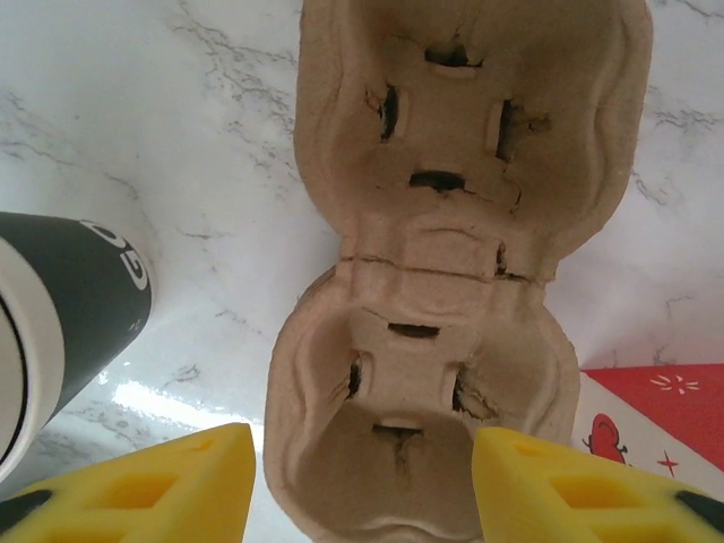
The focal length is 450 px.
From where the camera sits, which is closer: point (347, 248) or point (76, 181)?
point (347, 248)

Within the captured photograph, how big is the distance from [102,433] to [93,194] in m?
0.12

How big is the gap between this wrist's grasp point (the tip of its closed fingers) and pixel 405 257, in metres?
0.07

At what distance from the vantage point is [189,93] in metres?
0.20

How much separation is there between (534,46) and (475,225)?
7.0cm

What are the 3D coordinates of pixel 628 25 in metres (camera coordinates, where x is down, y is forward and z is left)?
(-0.075, 0.132, -0.080)

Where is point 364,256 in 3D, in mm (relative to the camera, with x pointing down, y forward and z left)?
(-6, 146, -1)

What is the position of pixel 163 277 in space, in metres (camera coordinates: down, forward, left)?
(0.001, 0.217, 0.097)

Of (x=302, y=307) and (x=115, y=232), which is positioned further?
(x=115, y=232)

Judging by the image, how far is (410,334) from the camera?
191 millimetres

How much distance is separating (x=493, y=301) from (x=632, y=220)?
12.1 centimetres

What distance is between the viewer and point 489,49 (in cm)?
16.6

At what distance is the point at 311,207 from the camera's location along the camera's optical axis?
0.21 m

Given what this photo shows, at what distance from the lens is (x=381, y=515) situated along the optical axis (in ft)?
0.53

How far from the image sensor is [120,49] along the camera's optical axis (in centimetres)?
20.0

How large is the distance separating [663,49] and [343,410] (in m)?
0.23

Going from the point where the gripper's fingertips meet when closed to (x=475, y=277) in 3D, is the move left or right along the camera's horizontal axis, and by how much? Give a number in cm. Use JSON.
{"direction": "right", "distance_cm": 3.6}

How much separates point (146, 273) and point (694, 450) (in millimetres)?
234

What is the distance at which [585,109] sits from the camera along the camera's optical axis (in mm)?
141

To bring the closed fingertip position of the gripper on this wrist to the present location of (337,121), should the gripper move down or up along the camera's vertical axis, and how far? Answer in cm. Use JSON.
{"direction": "up", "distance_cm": 8.4}

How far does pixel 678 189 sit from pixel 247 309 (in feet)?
0.73

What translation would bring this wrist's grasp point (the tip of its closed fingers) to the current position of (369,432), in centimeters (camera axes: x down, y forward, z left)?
(3.3, 10.3, -0.3)

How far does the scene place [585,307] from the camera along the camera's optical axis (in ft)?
0.75

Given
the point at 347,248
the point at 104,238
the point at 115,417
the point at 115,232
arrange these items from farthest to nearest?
the point at 115,417
the point at 115,232
the point at 104,238
the point at 347,248

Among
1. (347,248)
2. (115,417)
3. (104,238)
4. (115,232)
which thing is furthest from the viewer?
(115,417)

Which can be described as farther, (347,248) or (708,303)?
(708,303)

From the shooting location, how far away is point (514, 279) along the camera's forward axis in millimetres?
152
